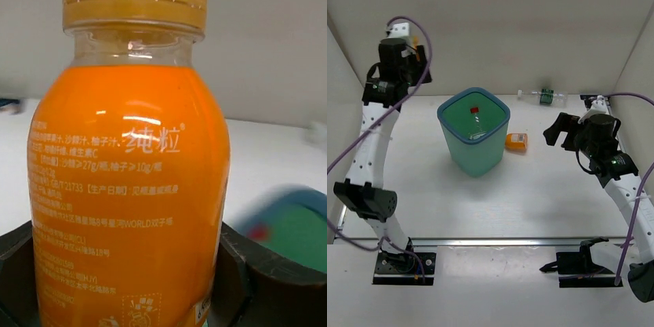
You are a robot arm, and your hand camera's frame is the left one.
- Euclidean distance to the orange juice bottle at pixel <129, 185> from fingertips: 7.9 centimeters
